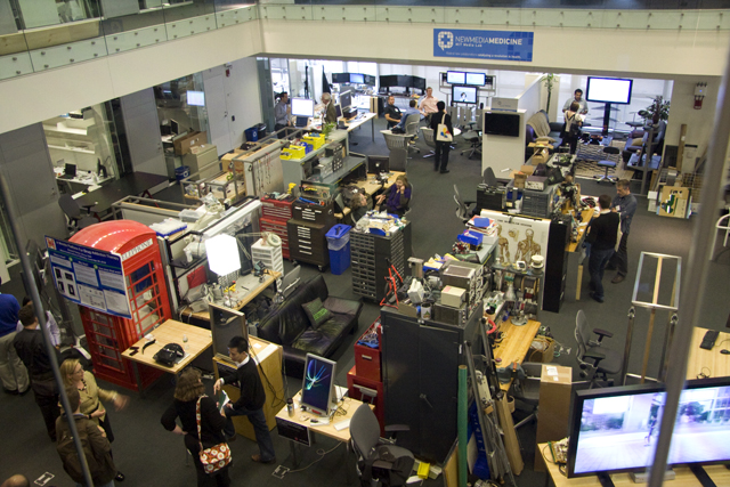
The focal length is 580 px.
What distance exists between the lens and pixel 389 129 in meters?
14.0

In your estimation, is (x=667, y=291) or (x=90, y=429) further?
(x=667, y=291)

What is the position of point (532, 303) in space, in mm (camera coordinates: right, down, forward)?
(1816, 657, 6324)

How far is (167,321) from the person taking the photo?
6.54 metres

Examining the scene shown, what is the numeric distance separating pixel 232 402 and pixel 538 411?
2840 mm

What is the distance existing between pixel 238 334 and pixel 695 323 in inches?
186

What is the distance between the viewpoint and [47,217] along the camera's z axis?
941 centimetres

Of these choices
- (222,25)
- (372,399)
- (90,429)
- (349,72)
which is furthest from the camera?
(349,72)

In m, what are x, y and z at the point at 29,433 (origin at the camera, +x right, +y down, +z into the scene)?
(-3.45, 1.96, 5.98)

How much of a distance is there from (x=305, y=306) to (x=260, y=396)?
81.7 inches

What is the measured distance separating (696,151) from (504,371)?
23.8 feet

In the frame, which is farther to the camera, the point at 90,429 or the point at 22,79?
the point at 22,79

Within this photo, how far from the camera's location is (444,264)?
547 cm

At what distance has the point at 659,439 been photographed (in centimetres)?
120

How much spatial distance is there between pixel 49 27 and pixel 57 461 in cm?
550

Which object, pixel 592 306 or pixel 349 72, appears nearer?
pixel 592 306

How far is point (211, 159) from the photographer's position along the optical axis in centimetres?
1244

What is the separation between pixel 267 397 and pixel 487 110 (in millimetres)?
7763

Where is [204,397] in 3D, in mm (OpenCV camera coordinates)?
(-1219, 1171, 4426)

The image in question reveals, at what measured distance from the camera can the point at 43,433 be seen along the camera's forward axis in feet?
19.6

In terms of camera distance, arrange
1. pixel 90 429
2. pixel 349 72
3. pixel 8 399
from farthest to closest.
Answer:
pixel 349 72
pixel 8 399
pixel 90 429

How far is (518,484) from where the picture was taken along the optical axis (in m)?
5.17

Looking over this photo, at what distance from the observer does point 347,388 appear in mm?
5953
